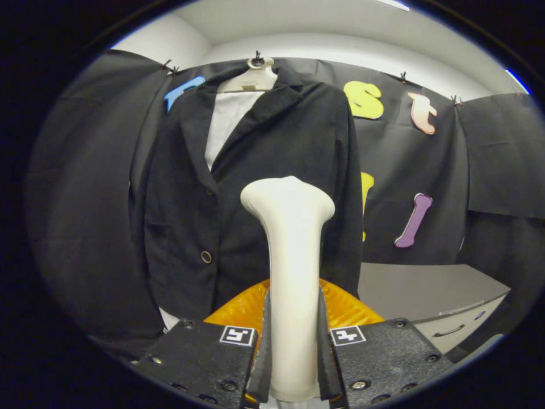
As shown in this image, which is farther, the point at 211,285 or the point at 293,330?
the point at 211,285

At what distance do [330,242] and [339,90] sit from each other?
0.38 m

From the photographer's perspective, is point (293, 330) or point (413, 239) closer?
point (293, 330)

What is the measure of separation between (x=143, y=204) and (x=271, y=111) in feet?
1.08

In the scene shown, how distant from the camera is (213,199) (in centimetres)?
28.3

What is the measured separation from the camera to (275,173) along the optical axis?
280 millimetres

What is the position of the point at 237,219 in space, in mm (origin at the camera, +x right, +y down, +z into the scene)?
(-54, 26, 277)

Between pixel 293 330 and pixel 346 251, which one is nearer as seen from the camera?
pixel 293 330

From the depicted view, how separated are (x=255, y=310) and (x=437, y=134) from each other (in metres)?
1.06

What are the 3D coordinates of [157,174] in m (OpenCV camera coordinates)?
(-0.235, -0.068, 0.311)

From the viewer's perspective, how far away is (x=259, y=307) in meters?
0.10

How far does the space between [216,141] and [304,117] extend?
162mm

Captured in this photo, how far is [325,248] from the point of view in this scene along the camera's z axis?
31.8 cm

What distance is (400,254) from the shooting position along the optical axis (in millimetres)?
706

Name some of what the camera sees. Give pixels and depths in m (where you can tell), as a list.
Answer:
- button (206, 256): 0.278 m
- steamer (293, 272): 0.109 m
- hanger (253, 79)

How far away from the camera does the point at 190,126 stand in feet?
0.95

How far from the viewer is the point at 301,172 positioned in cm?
27.9

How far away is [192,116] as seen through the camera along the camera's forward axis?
293 mm
